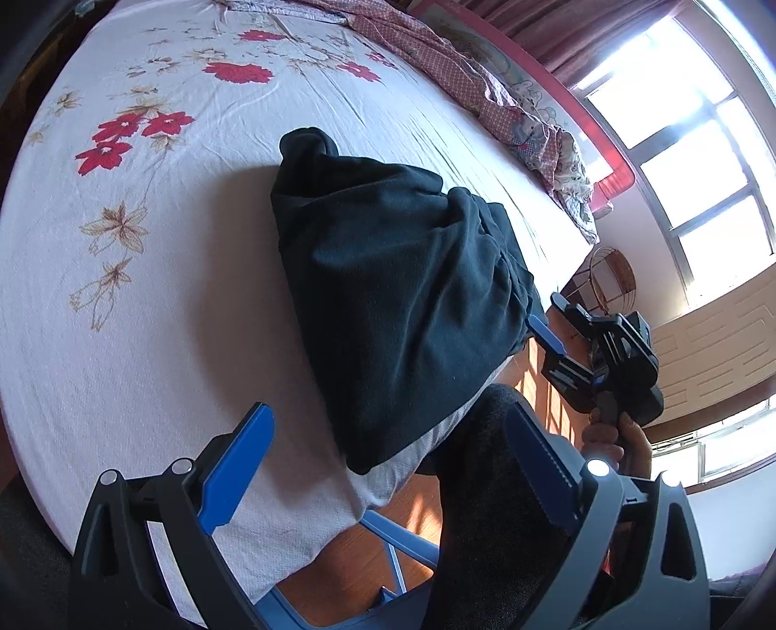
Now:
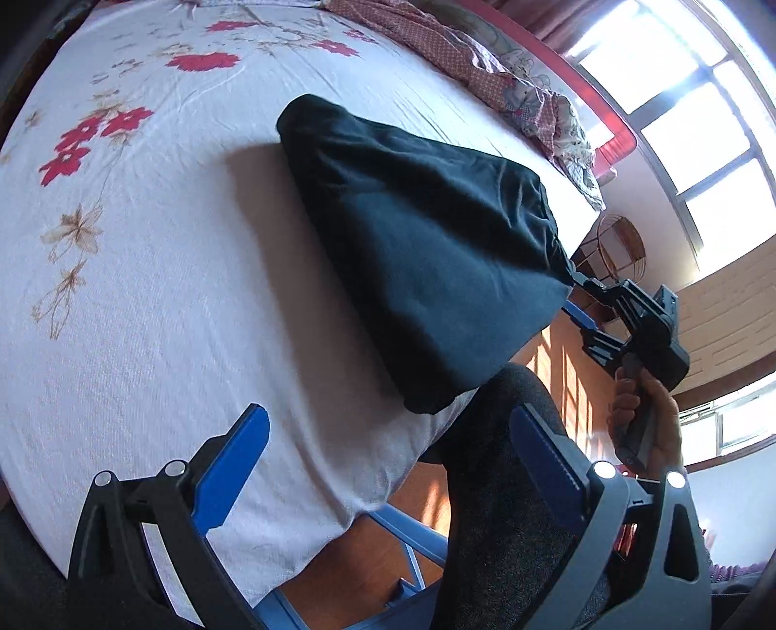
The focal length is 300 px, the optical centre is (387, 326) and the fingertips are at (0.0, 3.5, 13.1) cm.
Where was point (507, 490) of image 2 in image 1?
[499, 494]
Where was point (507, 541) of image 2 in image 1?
[500, 543]
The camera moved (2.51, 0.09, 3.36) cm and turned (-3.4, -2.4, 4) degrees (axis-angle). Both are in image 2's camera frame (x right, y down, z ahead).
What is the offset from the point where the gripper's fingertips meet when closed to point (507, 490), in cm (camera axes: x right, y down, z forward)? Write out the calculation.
Match in image 1: (499, 494)
Lens distortion: too large to triangulate
Depth: about 21.8 cm
Right of the camera: about 10.5 cm
Down from the camera: about 14.4 cm
From the fingertips = (right, down, depth) - fingertips = (10.5, 14.4, 21.8) - (0.0, 3.5, 13.1) = (10.5, 10.9, 8.7) cm
Between the fingers? no
